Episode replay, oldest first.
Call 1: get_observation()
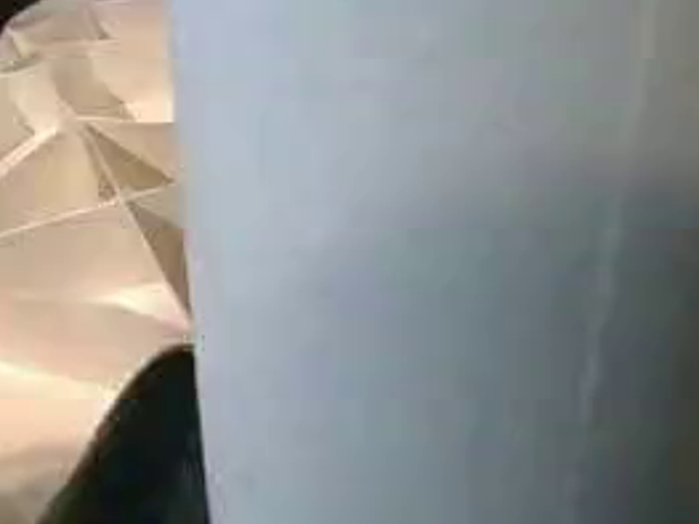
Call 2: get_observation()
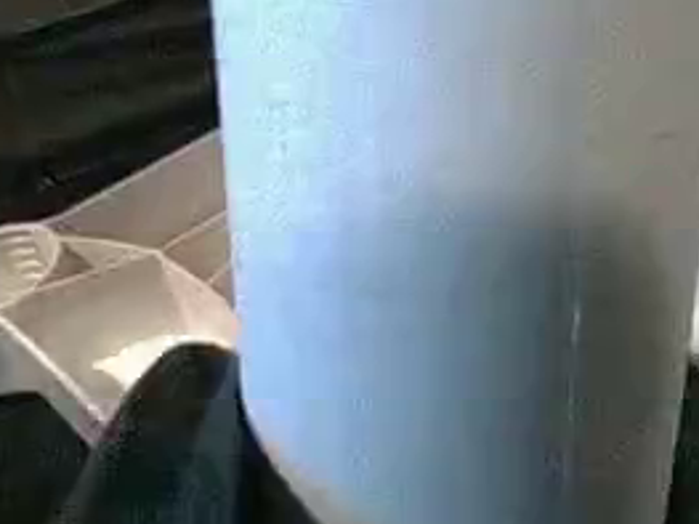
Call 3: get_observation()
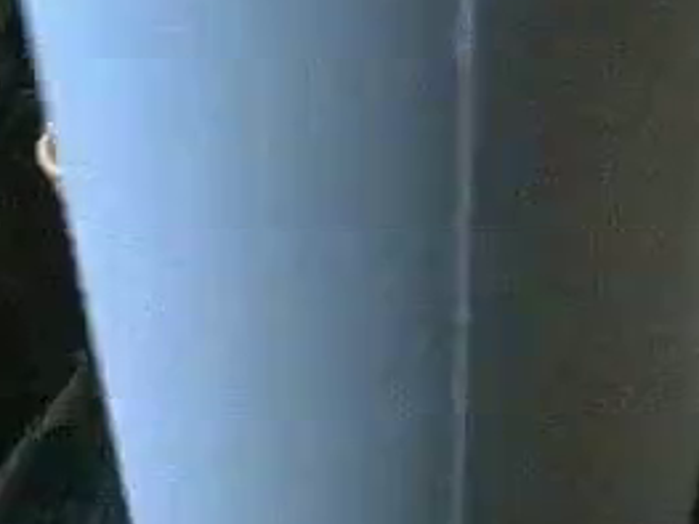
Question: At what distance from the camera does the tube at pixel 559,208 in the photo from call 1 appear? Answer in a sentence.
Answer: It's roughly 4.8cm from the lens.

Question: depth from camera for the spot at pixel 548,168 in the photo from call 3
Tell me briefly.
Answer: Looks like 5.0cm.

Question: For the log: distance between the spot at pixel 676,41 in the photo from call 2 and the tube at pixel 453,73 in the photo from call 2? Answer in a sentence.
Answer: They're about 1.5cm apart.

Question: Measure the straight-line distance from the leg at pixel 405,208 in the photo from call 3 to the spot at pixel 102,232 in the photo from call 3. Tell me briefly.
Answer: 1.7cm or so.

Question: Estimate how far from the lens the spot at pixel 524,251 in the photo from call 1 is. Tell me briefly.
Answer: About 4.9cm.

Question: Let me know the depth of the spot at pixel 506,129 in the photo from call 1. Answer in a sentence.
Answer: I'd say 4.7cm.

